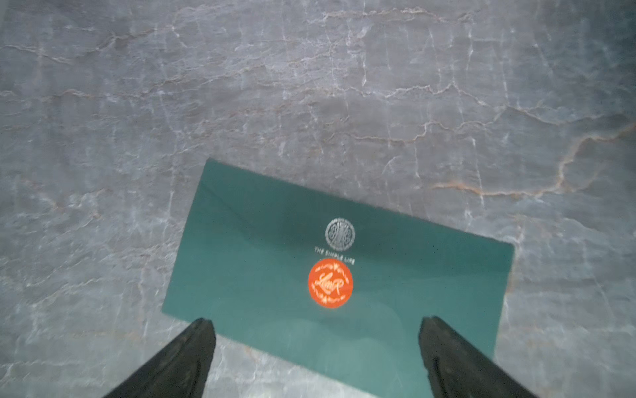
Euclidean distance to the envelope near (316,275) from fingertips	0.06 m
